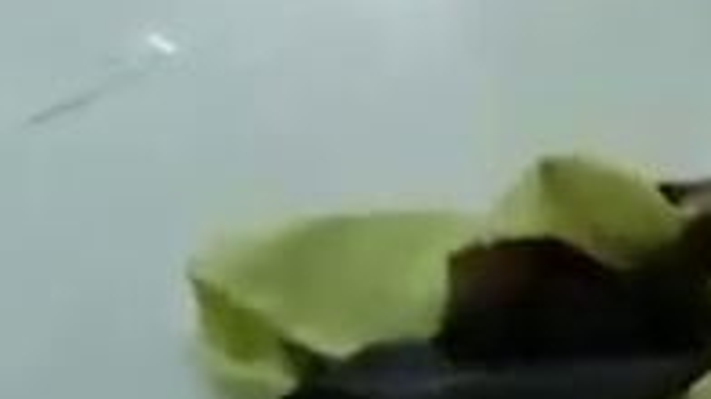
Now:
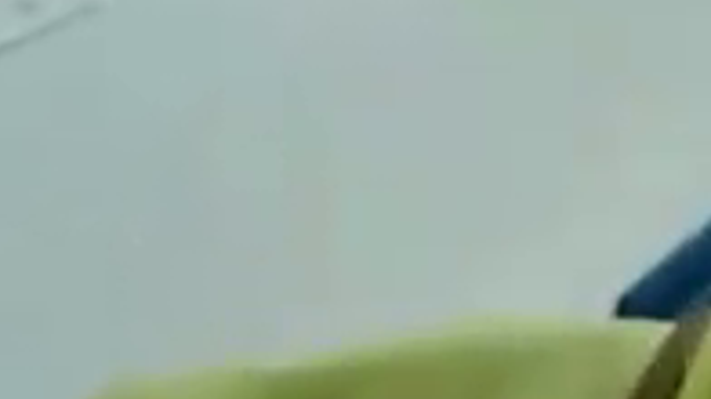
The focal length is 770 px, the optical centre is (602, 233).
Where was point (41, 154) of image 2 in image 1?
[145, 149]
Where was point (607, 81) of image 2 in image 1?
[530, 97]
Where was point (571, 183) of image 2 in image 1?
[496, 157]
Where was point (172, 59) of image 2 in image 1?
[231, 92]
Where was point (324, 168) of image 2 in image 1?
[336, 153]
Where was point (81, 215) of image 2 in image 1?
[177, 182]
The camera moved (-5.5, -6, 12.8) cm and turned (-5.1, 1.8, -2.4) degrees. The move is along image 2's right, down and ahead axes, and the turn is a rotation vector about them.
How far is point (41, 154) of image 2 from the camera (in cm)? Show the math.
Match in image 1: (145, 149)
Lens distortion: too large to triangulate
Depth ≈ 22.5 cm
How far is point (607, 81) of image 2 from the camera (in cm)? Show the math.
Match in image 1: (530, 97)
Lens distortion: small
With the camera's turn undone = (530, 97) rotated by (5.1, -1.8, 2.4) degrees = (511, 21)
Disparity in x = 511 − 607 = -96 px
Pixels from centre = 511 − 602 = -91 px
Depth = (focal length × move right − pixels from centre × move ahead) / disparity = (770 × (-5.5) − (-91) × 12.8) / (-96) = (-4235 − (-1164.8)) / (-96) = -3070.2 / (-96) = 32.0 cm
